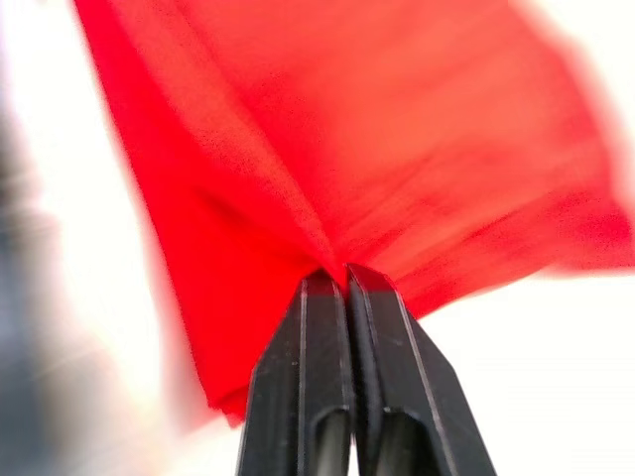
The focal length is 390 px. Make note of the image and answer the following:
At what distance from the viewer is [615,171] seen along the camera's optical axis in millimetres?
177

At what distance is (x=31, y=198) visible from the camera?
0.17 metres

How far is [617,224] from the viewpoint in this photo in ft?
0.54

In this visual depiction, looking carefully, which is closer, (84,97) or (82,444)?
(82,444)

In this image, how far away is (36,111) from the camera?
182 mm

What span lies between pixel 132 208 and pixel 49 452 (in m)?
0.10

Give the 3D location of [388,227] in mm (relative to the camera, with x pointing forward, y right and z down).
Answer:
(131, 23, -2)

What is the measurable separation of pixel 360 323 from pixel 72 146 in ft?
0.57

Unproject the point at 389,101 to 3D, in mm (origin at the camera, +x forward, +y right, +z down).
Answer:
(175, 32, -59)

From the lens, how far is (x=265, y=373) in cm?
6.2

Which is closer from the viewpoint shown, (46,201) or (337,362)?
(337,362)

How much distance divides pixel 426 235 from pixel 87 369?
0.14 meters

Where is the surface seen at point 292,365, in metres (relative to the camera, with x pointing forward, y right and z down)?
(0.062, -0.004, 0.021)

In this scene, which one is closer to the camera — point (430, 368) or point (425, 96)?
point (430, 368)

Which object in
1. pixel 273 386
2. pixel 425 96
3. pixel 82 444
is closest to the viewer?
pixel 273 386

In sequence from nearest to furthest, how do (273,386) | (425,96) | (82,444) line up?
(273,386) → (82,444) → (425,96)

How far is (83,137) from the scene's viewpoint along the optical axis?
181mm

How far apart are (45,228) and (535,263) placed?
0.20 m

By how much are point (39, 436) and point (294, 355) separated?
0.436 ft

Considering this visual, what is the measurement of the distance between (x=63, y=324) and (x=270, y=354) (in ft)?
0.42

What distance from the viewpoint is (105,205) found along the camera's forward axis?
0.17 meters

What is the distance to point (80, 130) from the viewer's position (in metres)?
0.18

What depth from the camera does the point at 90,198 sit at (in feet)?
0.56
